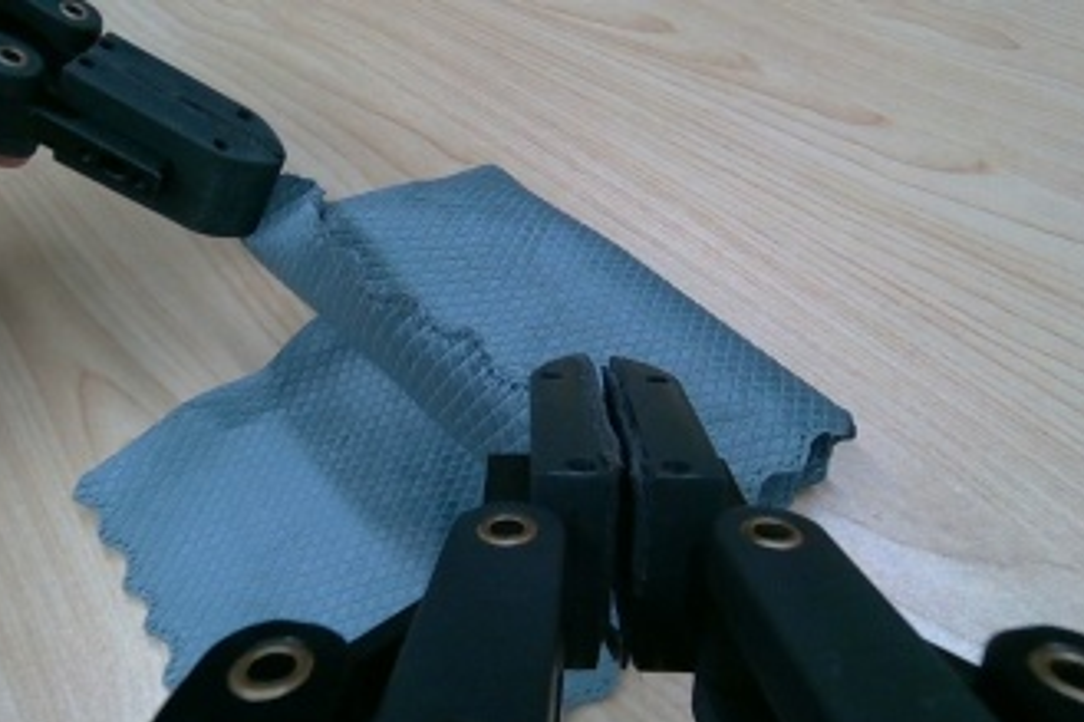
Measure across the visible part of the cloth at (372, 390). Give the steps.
True size ≈ 15.2 cm
Opposite edges: (79, 481), (681, 296)
Size in pixels = √((681 - 79)² + (481 - 296)²) = 630 px
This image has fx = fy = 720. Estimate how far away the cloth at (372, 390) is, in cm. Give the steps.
Distance from the camera = focal length · true size / size in pixels = 720 · 15.2 / 630 = 17.4 cm
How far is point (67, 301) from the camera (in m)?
0.218
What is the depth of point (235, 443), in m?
0.180
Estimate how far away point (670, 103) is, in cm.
23.5
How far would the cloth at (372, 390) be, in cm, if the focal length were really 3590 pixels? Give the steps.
Distance from the camera = focal length · true size / size in pixels = 3590 · 15.2 / 630 = 86.6 cm
